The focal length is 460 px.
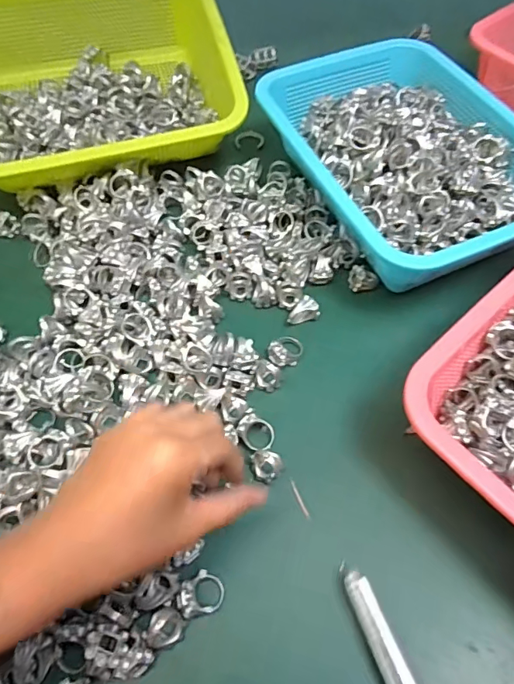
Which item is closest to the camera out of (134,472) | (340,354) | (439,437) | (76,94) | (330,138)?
(134,472)

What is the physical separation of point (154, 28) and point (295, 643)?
22.65 inches

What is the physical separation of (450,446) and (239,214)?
0.884ft

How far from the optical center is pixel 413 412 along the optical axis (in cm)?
25.4

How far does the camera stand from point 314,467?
311 millimetres

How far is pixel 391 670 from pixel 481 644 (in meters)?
0.059

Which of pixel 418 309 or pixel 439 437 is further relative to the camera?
pixel 418 309

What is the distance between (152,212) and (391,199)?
0.697ft

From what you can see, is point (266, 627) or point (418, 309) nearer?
point (266, 627)

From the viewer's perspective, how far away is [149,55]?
1.693 ft

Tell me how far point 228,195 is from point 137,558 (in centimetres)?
32.4

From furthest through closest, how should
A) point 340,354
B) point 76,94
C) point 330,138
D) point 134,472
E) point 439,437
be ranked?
point 76,94, point 330,138, point 340,354, point 439,437, point 134,472

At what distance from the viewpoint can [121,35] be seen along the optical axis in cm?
49.9

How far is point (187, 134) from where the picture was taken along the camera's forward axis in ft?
1.405

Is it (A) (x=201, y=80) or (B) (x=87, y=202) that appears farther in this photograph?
(A) (x=201, y=80)

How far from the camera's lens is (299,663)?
0.259m

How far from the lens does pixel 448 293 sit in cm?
37.5

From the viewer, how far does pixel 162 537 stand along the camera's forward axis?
0.692 ft

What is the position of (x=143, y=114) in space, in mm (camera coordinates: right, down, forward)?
(-114, -232, 477)

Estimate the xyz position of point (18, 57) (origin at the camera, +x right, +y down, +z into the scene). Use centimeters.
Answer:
(-23.6, -28.4, 47.8)

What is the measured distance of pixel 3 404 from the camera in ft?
1.112

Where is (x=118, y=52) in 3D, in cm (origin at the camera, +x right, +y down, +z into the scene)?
(-14.7, -31.2, 50.7)

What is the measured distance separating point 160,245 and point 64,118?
0.591 feet
